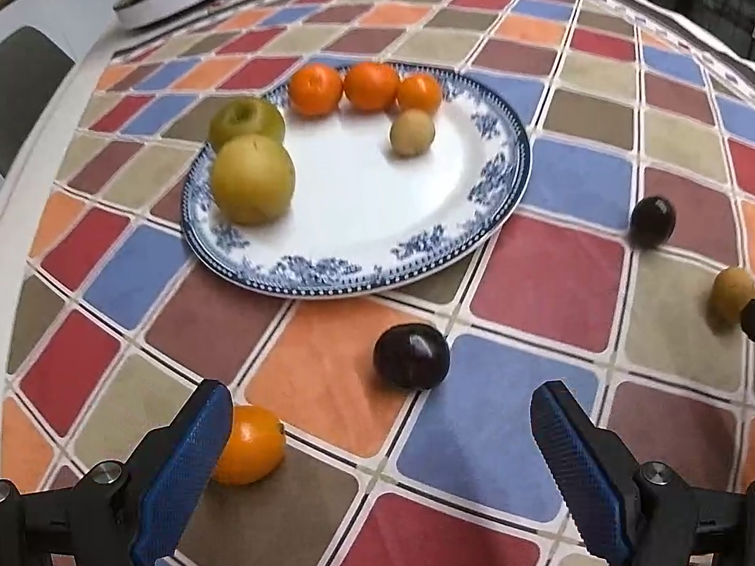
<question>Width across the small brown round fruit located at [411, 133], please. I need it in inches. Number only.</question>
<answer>1.1</answer>
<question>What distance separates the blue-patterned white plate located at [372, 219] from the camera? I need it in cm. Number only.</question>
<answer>23.1</answer>
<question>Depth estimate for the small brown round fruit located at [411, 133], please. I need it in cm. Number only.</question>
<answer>24.6</answer>
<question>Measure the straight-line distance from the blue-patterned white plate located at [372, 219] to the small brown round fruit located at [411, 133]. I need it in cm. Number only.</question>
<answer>6.0</answer>
